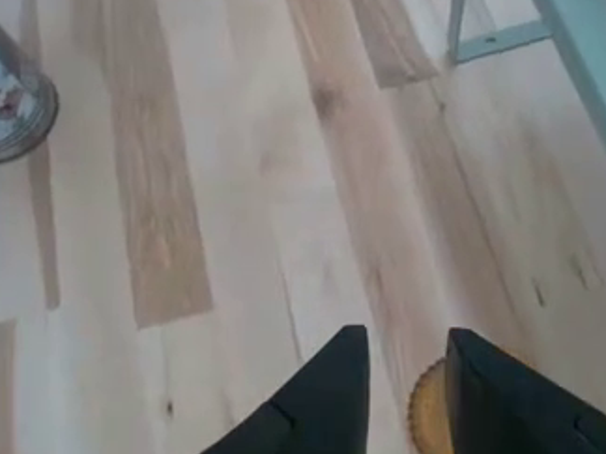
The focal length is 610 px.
### Compare the depth of the amber holder near (429,417) and the spot at pixel (101,318); which is closer to the camera? Use a full sentence.
Of the amber holder near (429,417) and the spot at pixel (101,318), the one in front from the camera's view is the amber holder near (429,417).

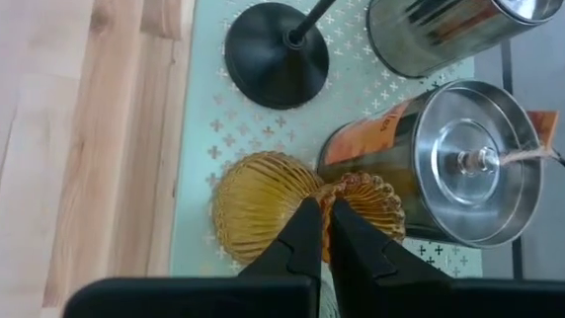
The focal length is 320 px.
### Compare the depth of the spot at pixel (462,43) and the spot at pixel (38,9); which is closer to the camera? Use a full sentence.
Of the spot at pixel (462,43) and the spot at pixel (38,9), the one in front from the camera's view is the spot at pixel (462,43).

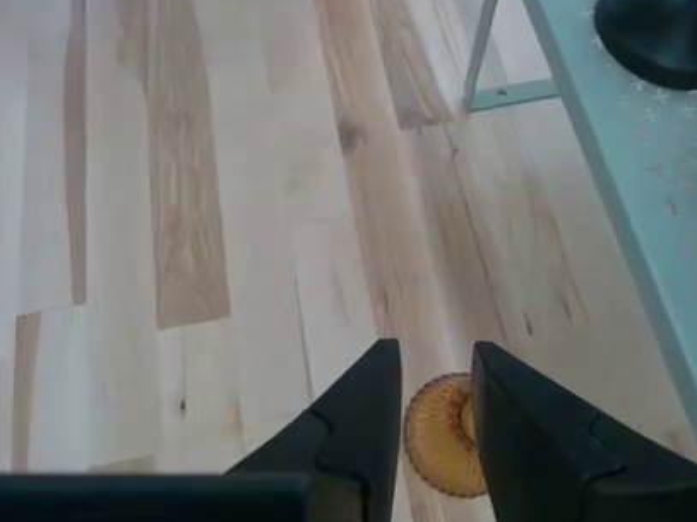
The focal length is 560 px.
### Compare the depth of the spot at pixel (7,262) and the amber holder near (440,437); which is closer to the camera? Use a full sentence.
Of the spot at pixel (7,262) and the amber holder near (440,437), the one in front from the camera's view is the amber holder near (440,437).

